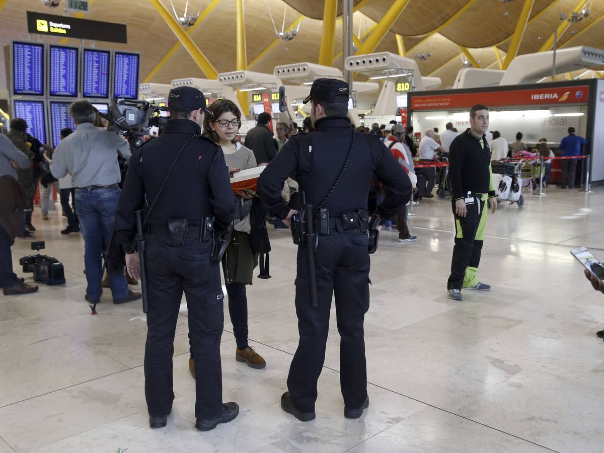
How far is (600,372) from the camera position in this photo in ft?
12.0

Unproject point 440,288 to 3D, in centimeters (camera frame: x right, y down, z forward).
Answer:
(144, 64, 583)

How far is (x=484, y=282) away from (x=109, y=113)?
161 inches

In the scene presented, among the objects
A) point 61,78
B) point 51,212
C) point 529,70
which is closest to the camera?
point 61,78

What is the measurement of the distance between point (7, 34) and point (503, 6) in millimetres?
30589

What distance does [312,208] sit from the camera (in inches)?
115

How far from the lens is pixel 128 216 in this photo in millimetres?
2911

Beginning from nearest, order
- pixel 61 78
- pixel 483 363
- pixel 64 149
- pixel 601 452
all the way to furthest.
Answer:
pixel 601 452 < pixel 483 363 < pixel 64 149 < pixel 61 78

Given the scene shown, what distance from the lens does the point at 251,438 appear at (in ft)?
9.51

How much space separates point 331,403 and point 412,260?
4067 mm

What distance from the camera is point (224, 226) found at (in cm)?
300

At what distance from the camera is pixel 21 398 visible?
3.36 metres

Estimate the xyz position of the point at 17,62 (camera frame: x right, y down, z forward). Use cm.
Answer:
(-398, -229, 789)

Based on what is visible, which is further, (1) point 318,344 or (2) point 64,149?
(2) point 64,149

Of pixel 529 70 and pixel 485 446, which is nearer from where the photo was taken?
pixel 485 446

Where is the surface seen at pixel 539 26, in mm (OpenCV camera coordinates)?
(17950, -15101, 42436)

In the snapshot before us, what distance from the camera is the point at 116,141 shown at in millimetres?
5049

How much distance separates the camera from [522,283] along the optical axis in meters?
5.96

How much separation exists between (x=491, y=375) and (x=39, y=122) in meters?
7.34

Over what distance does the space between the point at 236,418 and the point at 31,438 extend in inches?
41.4

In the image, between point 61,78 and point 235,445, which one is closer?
point 235,445

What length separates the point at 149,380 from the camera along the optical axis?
2.98m

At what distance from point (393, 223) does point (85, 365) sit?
21.7 feet
